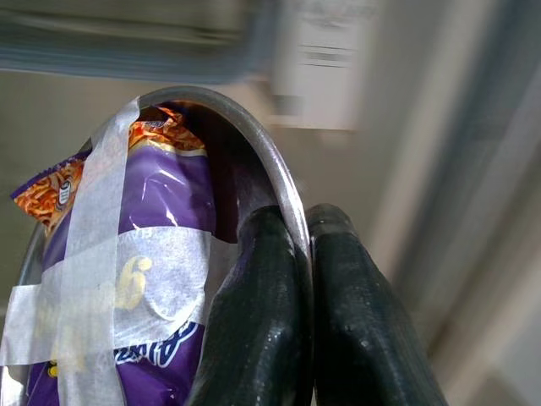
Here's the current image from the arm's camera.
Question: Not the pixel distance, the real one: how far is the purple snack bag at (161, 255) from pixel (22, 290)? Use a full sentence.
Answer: A straight line from the purple snack bag at (161, 255) to pixel (22, 290) would be 87 millimetres long.

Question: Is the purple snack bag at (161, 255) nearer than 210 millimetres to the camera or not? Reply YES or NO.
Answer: YES.

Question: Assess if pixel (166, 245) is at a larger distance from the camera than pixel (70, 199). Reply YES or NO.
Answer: NO.

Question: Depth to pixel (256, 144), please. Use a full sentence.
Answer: The distance between the lens and pixel (256, 144) is 97 millimetres.

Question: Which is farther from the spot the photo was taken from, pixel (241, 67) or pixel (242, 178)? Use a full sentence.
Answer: Of pixel (241, 67) and pixel (242, 178), the one with the larger depth is pixel (241, 67).

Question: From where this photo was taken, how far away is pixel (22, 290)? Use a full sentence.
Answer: The camera depth at pixel (22, 290) is 147 millimetres.

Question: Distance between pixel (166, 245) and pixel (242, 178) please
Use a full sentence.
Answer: Between pixel (166, 245) and pixel (242, 178), the distance is 33 millimetres.

